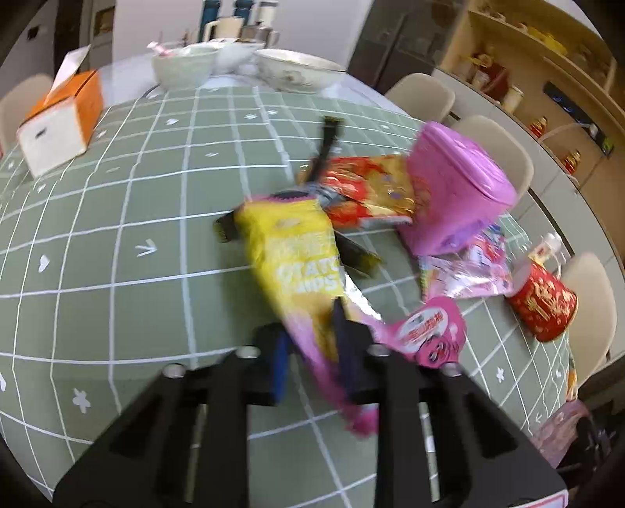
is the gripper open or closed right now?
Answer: the gripper looks open, with a gap between its two black fingers.
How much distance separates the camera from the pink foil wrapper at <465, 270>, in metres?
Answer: 0.172 m.
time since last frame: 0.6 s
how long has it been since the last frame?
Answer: it's been 0.6 s since the last frame.
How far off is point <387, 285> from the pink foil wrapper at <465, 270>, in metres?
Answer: 0.078 m.
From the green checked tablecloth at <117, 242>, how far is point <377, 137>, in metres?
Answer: 0.338 m.
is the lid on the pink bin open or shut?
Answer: shut
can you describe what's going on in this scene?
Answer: a black gripper is reaching over a table with a green checked cloth, where snack packets, a pink lidded bin and a red mug are set out. there are white bowls and a tissue box toward the far side. pale chairs sit around the table, with shelves in the background on the right.
